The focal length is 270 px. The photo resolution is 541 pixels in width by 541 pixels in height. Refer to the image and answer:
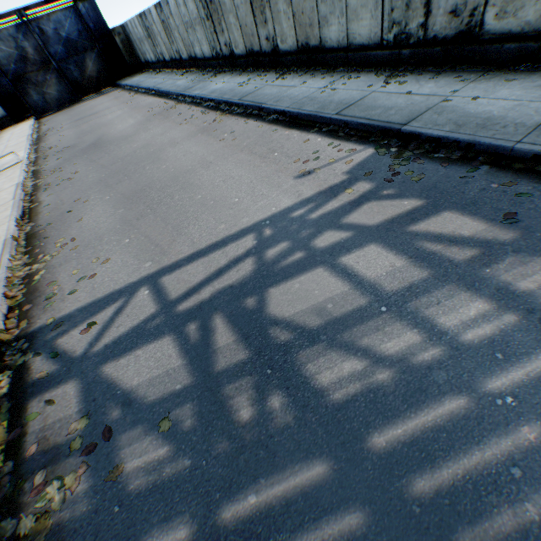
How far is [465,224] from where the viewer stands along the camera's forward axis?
3418 millimetres

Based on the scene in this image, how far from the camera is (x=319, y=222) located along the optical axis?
13.7ft

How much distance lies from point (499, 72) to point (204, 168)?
6.72 metres

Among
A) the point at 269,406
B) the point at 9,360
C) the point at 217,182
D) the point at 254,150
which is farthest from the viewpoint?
the point at 254,150

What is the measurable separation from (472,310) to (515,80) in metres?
5.50

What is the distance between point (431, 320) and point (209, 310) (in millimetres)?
2565

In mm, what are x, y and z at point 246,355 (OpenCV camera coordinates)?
(-265, 936, 2980)

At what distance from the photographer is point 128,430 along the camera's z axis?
9.04 ft

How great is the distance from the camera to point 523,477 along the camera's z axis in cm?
183

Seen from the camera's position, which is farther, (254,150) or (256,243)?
(254,150)

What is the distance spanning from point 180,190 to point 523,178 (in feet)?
20.2

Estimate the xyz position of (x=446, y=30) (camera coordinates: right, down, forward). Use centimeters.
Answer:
(399, -543, 612)

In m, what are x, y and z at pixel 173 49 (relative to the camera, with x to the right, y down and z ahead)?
(-6.49, -14.82, 18.14)

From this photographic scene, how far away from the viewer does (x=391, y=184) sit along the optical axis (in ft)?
14.3

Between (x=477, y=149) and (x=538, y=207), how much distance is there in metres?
1.52

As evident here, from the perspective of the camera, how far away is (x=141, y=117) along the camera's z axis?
12.8 meters

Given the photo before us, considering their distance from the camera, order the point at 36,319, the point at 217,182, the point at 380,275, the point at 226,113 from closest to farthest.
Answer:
the point at 380,275
the point at 36,319
the point at 217,182
the point at 226,113

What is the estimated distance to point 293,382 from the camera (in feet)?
8.69

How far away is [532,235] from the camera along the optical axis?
120 inches

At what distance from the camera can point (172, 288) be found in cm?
405

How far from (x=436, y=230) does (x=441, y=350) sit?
1.68 meters

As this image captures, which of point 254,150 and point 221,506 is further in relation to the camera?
point 254,150

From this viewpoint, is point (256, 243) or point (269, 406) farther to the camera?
point (256, 243)
